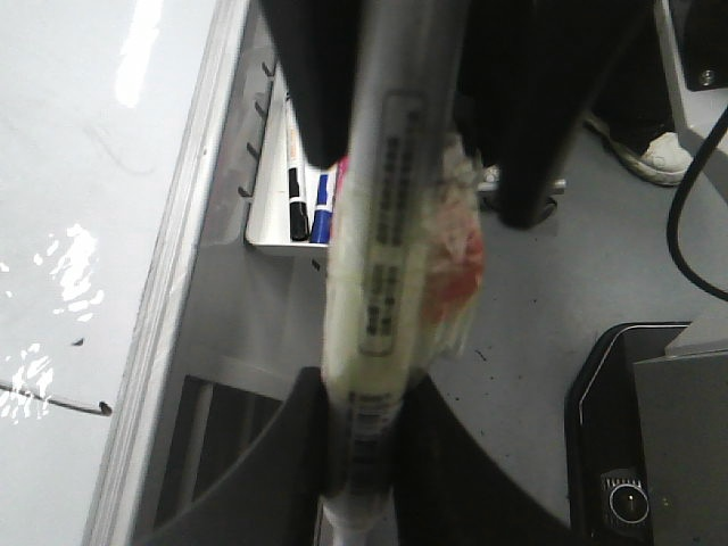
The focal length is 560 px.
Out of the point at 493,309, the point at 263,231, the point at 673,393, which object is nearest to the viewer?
the point at 263,231

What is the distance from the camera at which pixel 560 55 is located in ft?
0.197

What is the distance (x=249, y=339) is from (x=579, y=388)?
0.645 meters

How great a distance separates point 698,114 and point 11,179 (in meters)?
0.369

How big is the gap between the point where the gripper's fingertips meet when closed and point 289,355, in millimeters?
406

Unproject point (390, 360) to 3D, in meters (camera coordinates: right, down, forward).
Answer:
(0.004, 0.018, 0.093)

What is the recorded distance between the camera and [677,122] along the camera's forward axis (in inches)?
13.59

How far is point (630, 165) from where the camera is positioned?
1.100 m

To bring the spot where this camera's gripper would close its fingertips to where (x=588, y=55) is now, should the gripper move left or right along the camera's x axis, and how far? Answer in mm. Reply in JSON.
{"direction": "right", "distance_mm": 24}

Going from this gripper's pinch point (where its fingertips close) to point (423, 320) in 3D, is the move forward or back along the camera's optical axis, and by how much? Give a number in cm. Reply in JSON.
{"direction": "back", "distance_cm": 1.8}

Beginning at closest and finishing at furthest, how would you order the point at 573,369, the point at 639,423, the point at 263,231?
the point at 263,231, the point at 639,423, the point at 573,369

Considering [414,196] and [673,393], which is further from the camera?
[673,393]

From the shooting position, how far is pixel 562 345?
1015 millimetres

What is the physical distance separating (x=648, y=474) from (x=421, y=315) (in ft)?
2.596

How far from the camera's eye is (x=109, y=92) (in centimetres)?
29.0

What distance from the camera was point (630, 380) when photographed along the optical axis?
0.850 m

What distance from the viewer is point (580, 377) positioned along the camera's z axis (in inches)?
36.48

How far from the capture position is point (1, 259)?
0.806 ft

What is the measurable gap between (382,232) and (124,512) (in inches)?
8.96

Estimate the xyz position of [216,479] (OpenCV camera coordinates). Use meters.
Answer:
(-0.105, 0.163, 0.401)

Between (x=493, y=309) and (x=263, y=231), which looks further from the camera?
(x=493, y=309)

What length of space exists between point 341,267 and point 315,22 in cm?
3.6

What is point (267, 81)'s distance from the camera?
0.488 m

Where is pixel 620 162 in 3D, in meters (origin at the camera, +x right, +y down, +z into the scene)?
(0.505, -0.174, 1.118)

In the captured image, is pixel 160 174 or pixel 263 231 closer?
pixel 160 174

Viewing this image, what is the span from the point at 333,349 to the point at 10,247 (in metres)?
0.216

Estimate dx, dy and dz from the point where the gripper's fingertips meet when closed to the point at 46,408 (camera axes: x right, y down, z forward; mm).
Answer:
(-136, 35, 126)
